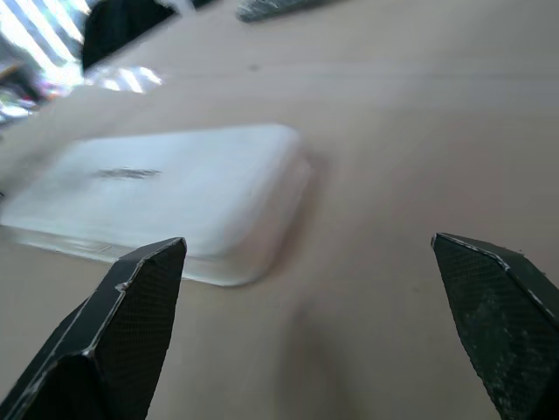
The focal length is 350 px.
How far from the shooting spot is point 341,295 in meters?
0.123

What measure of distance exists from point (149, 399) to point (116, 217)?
112 mm

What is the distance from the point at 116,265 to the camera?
0.076 m

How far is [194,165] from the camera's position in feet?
0.557

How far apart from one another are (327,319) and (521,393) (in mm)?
61

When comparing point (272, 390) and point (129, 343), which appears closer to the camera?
point (129, 343)

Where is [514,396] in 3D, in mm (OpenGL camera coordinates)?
(46, -36, -65)

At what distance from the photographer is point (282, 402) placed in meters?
0.103

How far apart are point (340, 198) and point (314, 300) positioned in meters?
0.053

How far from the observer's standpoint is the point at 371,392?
3.73 inches

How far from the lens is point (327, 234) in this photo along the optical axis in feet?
0.482

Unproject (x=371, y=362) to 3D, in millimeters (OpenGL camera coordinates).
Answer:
(28, -45, -101)

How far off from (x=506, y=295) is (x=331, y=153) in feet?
0.412

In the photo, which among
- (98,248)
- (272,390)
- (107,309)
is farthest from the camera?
(98,248)

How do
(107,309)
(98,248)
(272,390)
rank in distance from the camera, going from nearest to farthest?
(107,309)
(272,390)
(98,248)

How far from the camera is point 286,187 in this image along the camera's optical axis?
15.4 cm

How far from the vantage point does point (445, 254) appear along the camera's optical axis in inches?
3.59

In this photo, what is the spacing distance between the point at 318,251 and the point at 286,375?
0.051 m

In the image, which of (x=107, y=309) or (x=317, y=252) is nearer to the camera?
(x=107, y=309)

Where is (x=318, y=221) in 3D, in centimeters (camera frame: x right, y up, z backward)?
(1.9, -0.5, -15.4)

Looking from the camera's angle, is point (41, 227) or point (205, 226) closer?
point (205, 226)

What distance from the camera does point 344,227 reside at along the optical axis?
0.146 meters

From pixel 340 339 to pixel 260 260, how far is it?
0.044 m
